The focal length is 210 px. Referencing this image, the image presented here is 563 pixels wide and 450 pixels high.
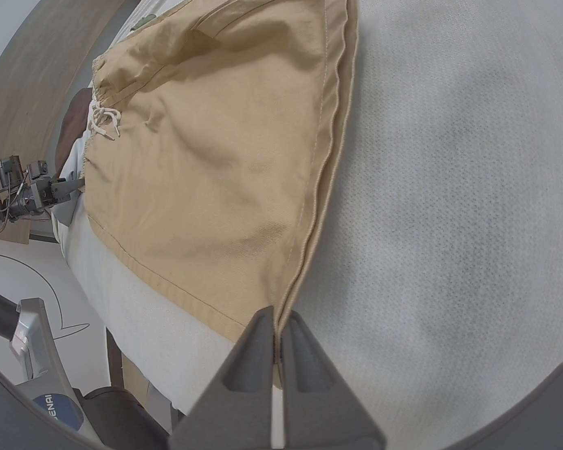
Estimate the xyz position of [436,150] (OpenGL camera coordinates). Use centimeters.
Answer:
(7.0, 3.2, -7.8)

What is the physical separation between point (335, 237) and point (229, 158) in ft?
0.284

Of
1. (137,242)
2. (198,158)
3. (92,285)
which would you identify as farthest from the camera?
(92,285)

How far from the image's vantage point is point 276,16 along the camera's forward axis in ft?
0.358

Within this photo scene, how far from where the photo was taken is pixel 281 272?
10.9 centimetres

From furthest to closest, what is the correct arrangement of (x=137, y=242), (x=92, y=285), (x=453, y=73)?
(x=92, y=285), (x=137, y=242), (x=453, y=73)

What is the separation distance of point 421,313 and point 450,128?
0.083 metres

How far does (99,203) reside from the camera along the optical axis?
242 mm

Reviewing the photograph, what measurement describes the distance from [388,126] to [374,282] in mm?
74

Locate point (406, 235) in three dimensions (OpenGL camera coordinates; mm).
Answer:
(55, -6, -85)

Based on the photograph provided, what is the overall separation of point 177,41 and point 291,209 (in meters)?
0.204

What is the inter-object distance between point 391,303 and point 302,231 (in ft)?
0.171

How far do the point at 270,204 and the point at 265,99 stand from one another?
0.076 metres

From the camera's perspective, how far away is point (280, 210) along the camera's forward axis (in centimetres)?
11.3

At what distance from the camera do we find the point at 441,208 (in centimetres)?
7.8

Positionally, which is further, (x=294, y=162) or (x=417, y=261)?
(x=294, y=162)

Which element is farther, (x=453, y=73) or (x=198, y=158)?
(x=198, y=158)

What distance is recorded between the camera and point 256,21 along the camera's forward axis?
0.381ft

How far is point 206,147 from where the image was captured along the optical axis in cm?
14.4

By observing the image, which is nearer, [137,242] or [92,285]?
[137,242]

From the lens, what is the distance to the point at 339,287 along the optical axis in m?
0.098

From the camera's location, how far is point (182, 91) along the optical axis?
18.0cm

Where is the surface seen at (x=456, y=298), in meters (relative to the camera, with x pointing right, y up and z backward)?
(0.073, -0.033, -0.072)
